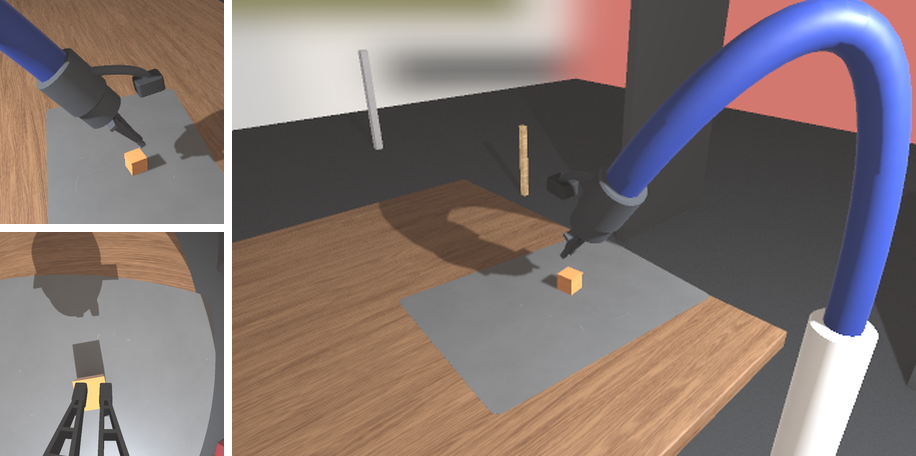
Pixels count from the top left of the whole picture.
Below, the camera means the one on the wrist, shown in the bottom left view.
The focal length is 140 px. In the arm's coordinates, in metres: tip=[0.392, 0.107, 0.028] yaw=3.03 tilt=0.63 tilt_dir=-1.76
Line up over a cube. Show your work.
Cube: pixel (92, 390)
Going straight down, the gripper lands at: (94, 381)
Offset right in the image: about -0.002 m
Offset up in the image: about -0.008 m
Image right, in the arm's axes = (cos(yaw), sin(yaw)) = (cos(3.03), sin(3.03)) = (-0.994, 0.111)
Image up, in the arm's axes = (-sin(yaw), cos(yaw)) = (-0.111, -0.994)
Move = offset right * image right + offset up * image up = -0.002 * (-0.994, 0.111) + (-0.008) * (-0.111, -0.994) = (0.003, 0.008) m
Target = tip + move = (0.392, 0.107) + (0.003, 0.008) = (0.395, 0.115) m
Distance to move = sqrt(0.003^2 + 0.008^2) = 0.009 m
Already lined up (within 0.02 m)? 0.009 < 0.02, so yes
